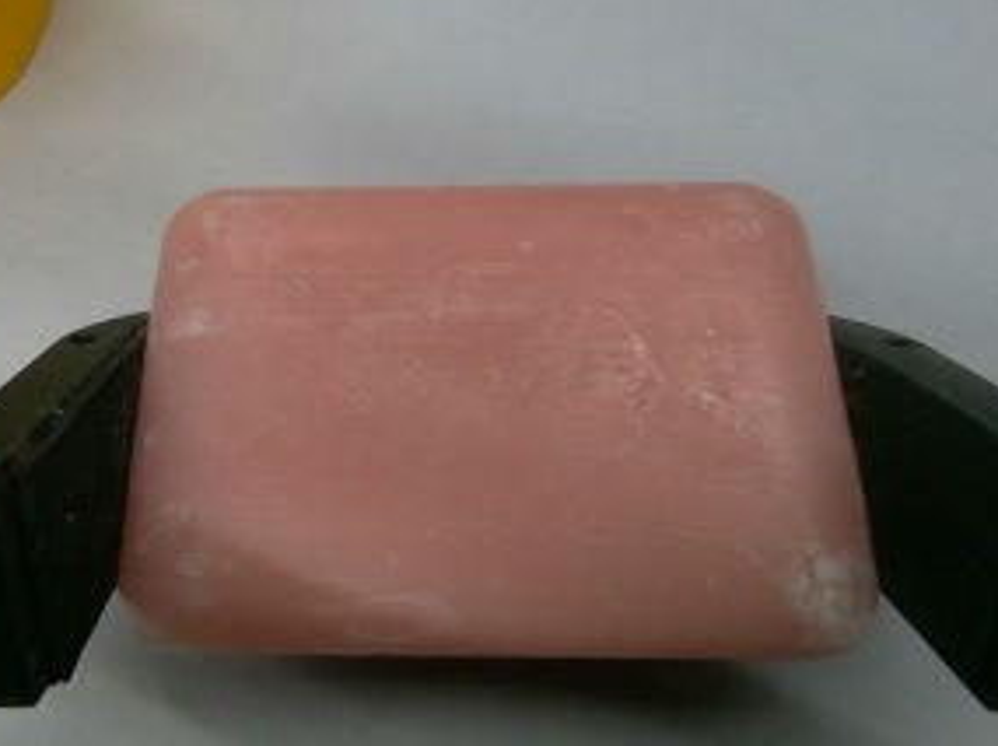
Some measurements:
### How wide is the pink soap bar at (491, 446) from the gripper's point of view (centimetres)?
4.6 cm

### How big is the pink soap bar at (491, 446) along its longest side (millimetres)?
70 mm

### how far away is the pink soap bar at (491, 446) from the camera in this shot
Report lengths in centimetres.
7.2 cm

